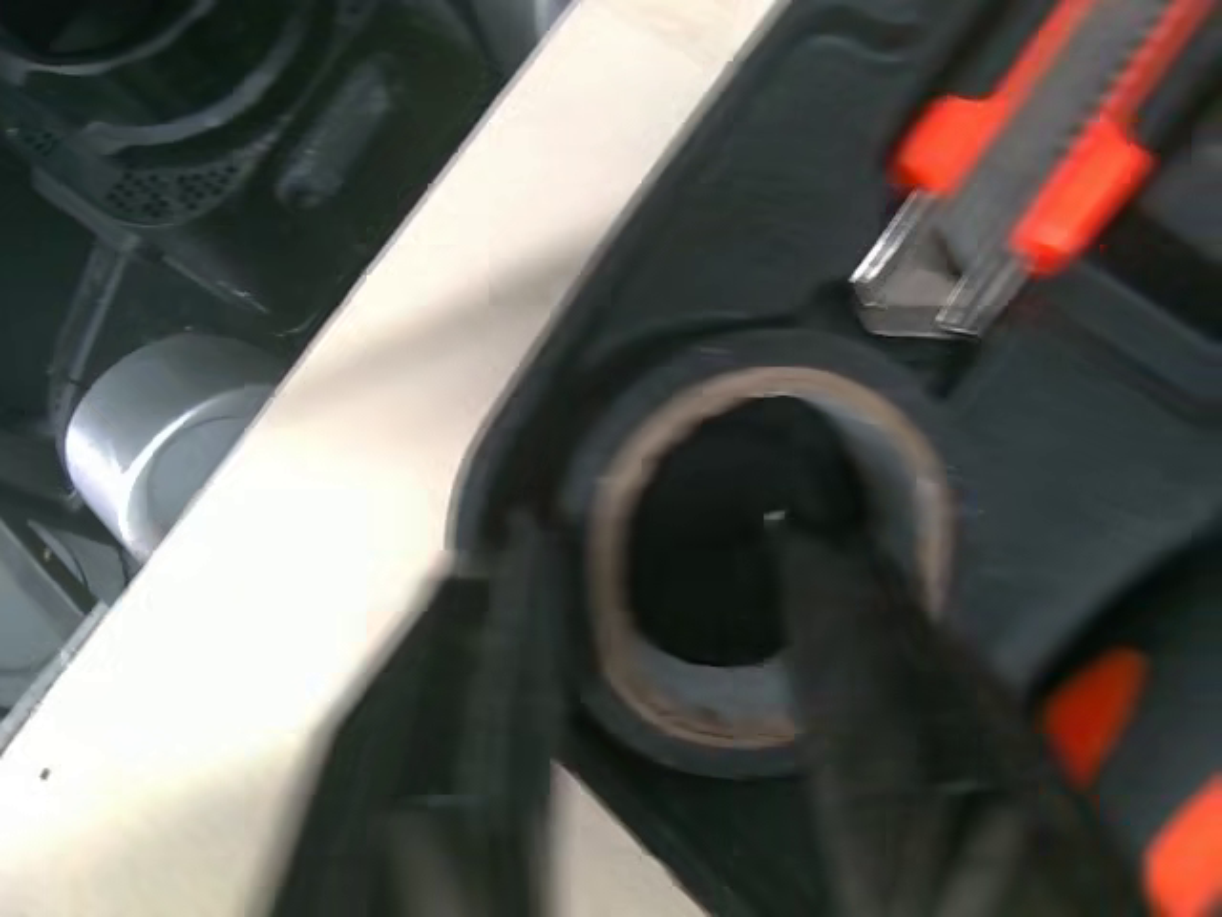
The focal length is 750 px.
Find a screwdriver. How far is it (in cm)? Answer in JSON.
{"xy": [1016, 172], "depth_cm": 10.2}
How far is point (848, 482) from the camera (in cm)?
10.0
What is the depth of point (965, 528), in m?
0.103
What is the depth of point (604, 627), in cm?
9.3
